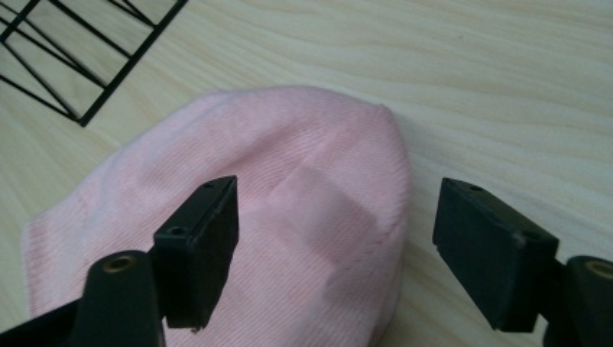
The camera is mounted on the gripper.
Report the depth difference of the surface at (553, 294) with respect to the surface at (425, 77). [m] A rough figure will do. About -0.10 m
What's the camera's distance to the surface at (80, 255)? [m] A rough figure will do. About 0.17 m
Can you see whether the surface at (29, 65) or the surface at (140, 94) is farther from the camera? The surface at (29, 65)
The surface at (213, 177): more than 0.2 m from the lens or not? No
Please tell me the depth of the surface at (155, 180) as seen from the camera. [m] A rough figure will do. About 0.16 m
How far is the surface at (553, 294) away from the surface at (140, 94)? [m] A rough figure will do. About 0.26 m
